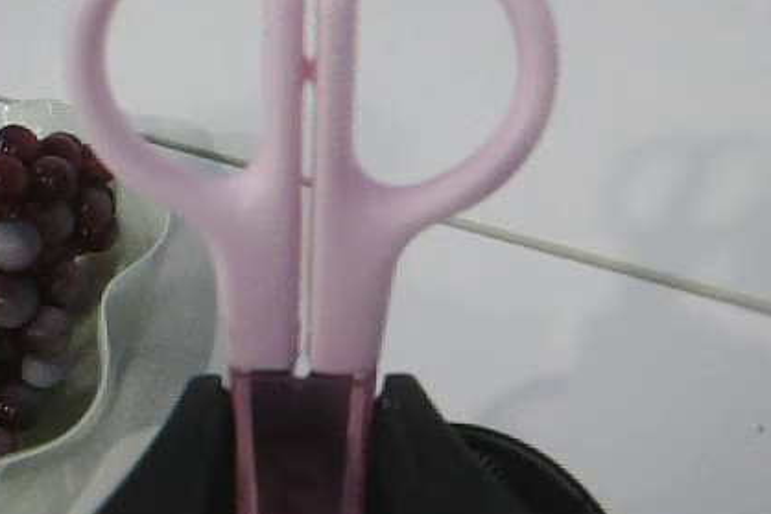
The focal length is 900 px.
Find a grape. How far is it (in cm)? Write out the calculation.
Pixel: (13, 242)
Edges: (12, 221), (12, 269)
Size in the image = 269 - 221 = 48 px
Physical size: about 1.6 cm
Distance from the camera = focal length * physical size / size in the image = 900 * 1.6 / 48 = 30.0 cm
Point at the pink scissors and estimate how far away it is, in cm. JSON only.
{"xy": [305, 430], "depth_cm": 10.5}
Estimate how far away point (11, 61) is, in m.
0.57
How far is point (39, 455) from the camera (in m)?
0.30
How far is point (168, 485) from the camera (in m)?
0.09
